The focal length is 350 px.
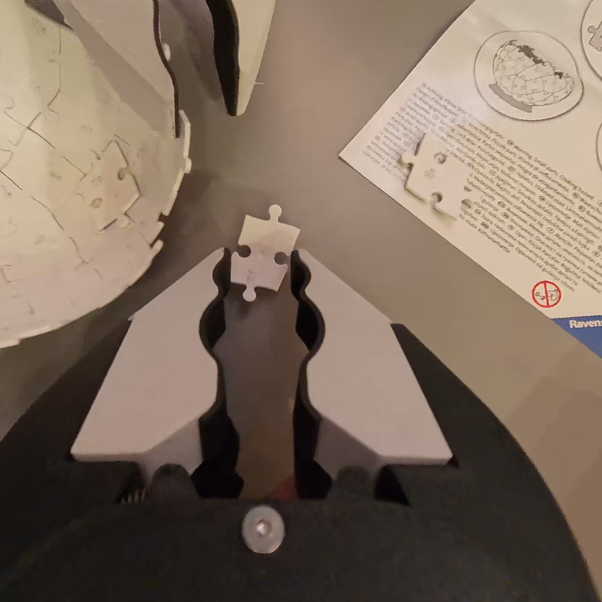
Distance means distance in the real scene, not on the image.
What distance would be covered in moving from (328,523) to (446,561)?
1.6 cm

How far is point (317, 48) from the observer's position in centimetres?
17.4

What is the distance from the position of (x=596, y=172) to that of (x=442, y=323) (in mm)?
99

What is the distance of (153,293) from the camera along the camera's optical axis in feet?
0.518

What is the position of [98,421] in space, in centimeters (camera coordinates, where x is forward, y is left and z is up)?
(6.5, 4.0, -2.3)

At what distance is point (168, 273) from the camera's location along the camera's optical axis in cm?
15.9

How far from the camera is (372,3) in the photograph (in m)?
0.178

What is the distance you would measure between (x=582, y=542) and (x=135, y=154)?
244 millimetres

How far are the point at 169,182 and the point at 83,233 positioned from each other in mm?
48

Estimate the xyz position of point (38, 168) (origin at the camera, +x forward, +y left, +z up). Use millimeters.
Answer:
(141, 117, 60)

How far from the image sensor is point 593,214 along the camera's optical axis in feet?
0.570

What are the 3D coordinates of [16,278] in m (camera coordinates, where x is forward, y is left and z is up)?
(0.124, 0.111, 0.009)

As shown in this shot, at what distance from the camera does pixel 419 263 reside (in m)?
0.168

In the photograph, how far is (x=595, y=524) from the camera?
0.162 metres

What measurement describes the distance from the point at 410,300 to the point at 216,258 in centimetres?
9.2

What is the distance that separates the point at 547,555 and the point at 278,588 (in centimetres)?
4.0

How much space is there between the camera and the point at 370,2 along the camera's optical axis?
6.99 inches

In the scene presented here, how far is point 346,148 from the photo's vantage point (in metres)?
0.170
